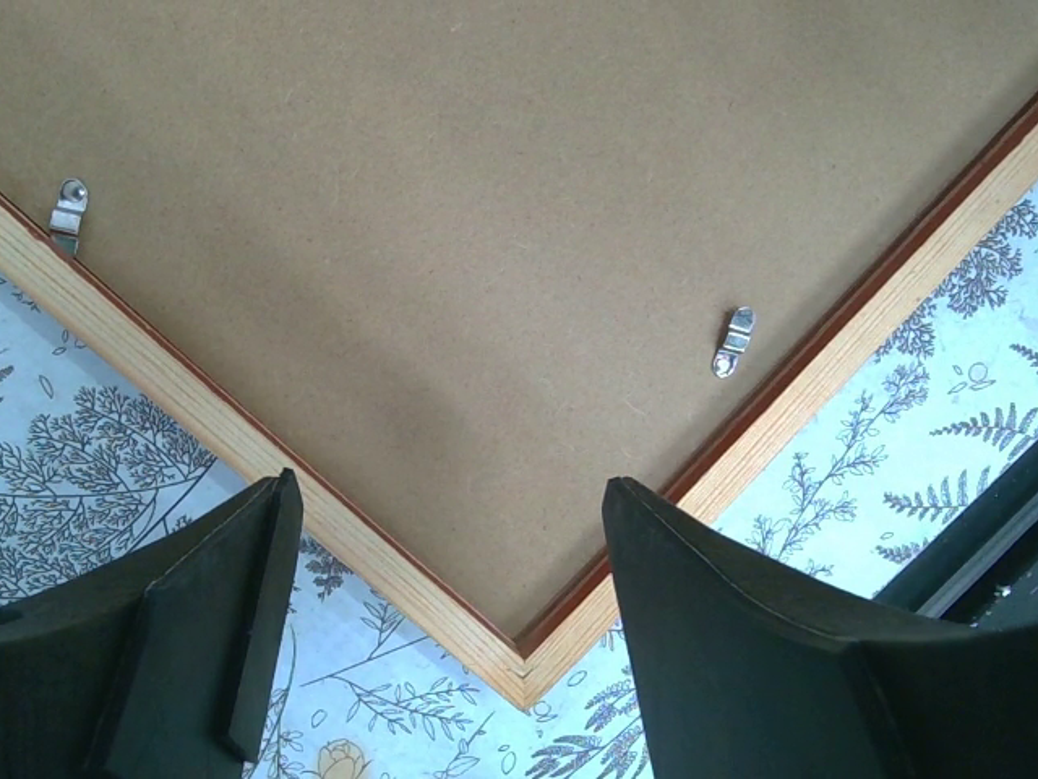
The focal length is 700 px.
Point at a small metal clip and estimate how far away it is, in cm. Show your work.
Position in the image: (743, 320)
Endpoints: (719, 377), (749, 309)
Apparent span = sqrt((749 - 719)^2 + (377 - 309)^2) = 74 px
Actual span ≈ 2.4 cm
Distance = focal length * actual span / apparent span = 700 * 2.4 / 74 = 22.7 cm
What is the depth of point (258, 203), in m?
0.20
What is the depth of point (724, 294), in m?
0.23
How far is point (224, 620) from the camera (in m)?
0.10
